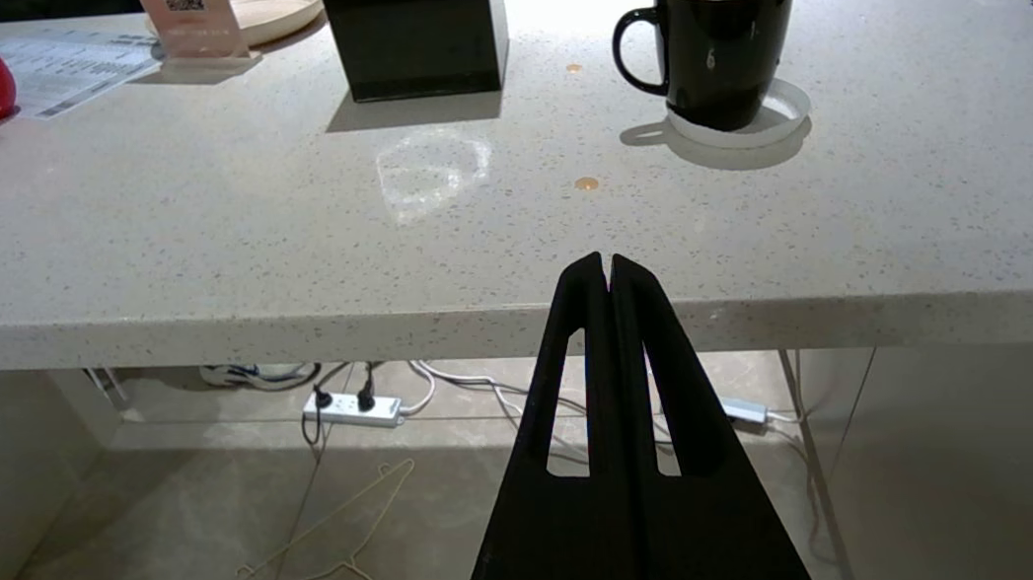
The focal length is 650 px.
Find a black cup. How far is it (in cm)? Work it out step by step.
Position in the image: (719, 13)
Endpoints: (624, 15), (779, 54)
Size in the image = sqrt((779 - 624)^2 + (54 - 15)^2) = 160 px
Actual size: about 10.7 cm
Depth = focal length * actual size / size in the image = 650 * 10.7 / 160 = 43.5 cm
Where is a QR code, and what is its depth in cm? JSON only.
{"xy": [188, 0], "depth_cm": 57.8}
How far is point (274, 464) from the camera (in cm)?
134.3
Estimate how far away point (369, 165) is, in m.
0.456
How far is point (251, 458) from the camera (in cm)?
136.1
